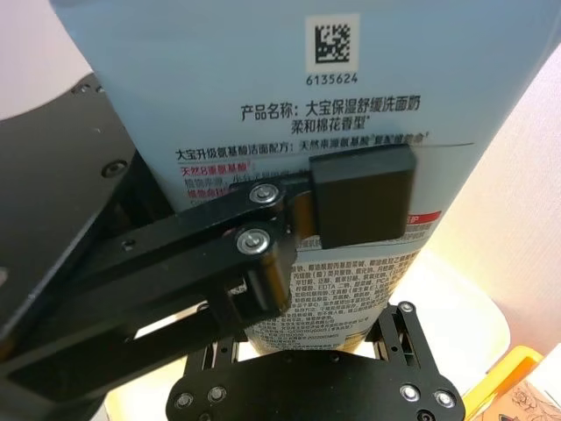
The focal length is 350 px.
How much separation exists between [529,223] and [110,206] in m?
0.353

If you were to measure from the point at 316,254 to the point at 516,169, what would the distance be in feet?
0.990

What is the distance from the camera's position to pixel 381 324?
0.139 m

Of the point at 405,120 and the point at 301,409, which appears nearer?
the point at 405,120

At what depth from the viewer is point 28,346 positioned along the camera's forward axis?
55 mm

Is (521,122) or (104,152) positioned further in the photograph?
(521,122)

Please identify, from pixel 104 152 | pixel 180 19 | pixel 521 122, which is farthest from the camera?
pixel 521 122

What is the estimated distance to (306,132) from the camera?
6.3 cm

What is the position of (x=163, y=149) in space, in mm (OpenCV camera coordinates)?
(-22, -12, 65)

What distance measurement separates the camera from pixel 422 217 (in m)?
0.080

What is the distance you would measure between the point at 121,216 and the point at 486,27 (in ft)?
0.237

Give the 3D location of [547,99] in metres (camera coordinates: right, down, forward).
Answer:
(0.214, -0.089, 0.275)

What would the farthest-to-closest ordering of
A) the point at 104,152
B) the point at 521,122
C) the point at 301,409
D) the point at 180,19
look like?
1. the point at 521,122
2. the point at 301,409
3. the point at 104,152
4. the point at 180,19

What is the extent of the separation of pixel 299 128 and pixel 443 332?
15.35 inches

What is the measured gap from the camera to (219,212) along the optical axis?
2.60 inches

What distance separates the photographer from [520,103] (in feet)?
0.958

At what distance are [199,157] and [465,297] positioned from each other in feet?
1.262

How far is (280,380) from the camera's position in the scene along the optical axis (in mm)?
113

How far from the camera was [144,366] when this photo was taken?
6.6 centimetres

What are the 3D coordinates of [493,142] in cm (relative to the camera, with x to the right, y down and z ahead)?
(19.7, -6.3, 31.7)

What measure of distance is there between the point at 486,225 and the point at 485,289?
0.230ft

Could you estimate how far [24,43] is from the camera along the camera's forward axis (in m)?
0.440

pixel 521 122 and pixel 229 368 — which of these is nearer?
pixel 229 368
